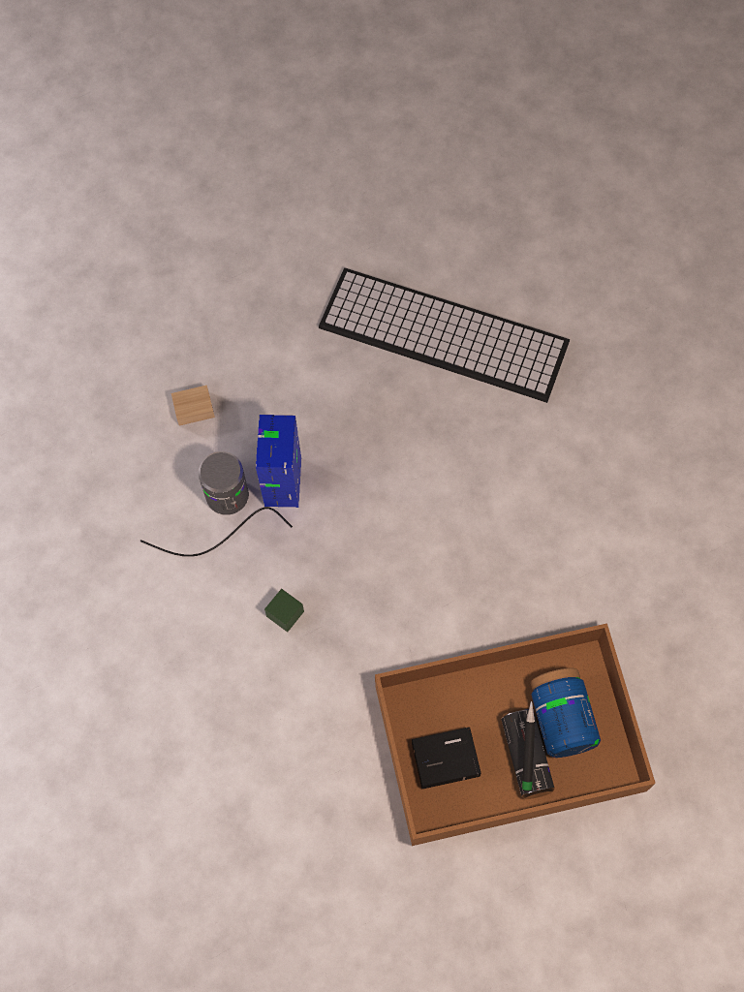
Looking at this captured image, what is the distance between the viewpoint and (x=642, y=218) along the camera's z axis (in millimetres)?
2495

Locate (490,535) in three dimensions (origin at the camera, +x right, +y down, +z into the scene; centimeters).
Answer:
(20.2, 6.7, 226.0)

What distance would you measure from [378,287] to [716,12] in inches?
36.96

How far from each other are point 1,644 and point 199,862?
0.490 metres

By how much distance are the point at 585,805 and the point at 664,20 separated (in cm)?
157.4

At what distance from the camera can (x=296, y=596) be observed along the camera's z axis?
2222mm

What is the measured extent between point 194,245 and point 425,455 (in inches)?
23.82

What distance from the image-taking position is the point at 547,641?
6.958 feet

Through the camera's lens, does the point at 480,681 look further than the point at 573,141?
No

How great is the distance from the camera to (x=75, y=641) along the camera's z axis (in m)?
2.196

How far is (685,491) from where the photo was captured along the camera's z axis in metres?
2.287

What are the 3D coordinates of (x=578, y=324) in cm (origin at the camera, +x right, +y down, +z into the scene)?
(37.5, -31.2, 241.2)

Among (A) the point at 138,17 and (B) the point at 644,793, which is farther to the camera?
(A) the point at 138,17

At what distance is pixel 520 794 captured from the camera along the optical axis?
209.3 centimetres

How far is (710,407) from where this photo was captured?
2346 mm

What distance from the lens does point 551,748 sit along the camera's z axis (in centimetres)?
205.7

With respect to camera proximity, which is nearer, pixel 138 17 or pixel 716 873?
pixel 716 873
